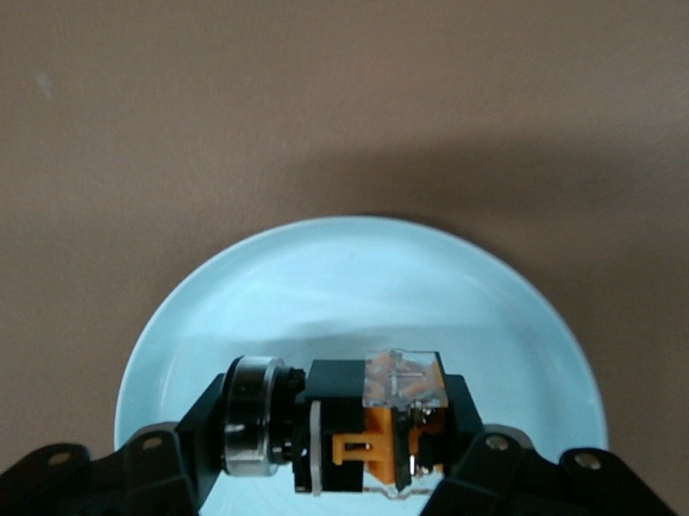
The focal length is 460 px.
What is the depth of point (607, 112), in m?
0.171
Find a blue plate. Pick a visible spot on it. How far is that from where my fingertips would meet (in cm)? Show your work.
Where the fingertips would meet: pixel (339, 410), depth ~ 16.4 cm
Blue plate: pixel (336, 287), depth ~ 17.9 cm
Forward = object depth - fingertip depth = 17.9 - 16.4 = 1.5 cm
Right of the fingertips ~ -0.2 cm
Down from the fingertips ~ -4.2 cm
Total distance = sqrt(forward**2 + right**2 + down**2) = sqrt(1.5**2 + (-0.2)**2 + (-4.2)**2) = 4.5 cm
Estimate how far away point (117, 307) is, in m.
0.191
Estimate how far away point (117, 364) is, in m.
0.194
